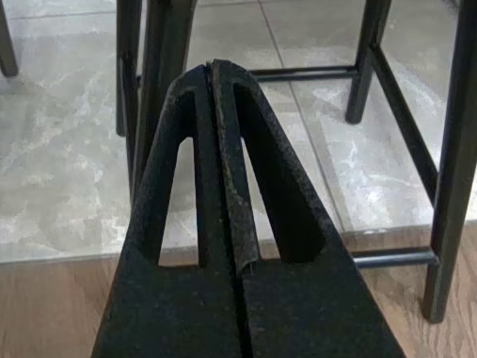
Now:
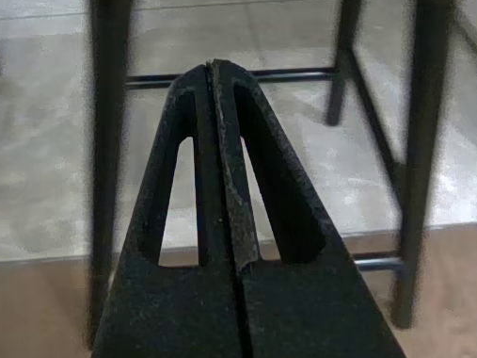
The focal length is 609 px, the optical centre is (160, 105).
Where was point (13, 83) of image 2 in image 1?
[32, 82]
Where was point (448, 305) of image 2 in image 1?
[476, 299]
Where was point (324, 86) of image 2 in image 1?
[343, 84]
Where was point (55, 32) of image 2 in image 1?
[70, 31]
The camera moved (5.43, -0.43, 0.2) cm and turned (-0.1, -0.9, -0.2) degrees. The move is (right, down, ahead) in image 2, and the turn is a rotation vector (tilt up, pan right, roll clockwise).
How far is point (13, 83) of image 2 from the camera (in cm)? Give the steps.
In image 1: (32, 82)
Lens distortion: small
Corrected for the turn = (32, 82) rotated by (0.1, 0.9, 0.2) degrees = (42, 81)
Parallax in x = 42 − 13 = 29 px
Pixels from centre = 42 − 160 = -118 px
Depth = (focal length × move right − pixels from centre × move ahead) / parallax = (609 × 5.43 − (-118) × 0.2) / 29 = (3306.87 − (-23.6)) / 29 = 3330.47 / 29 = 114.8 cm
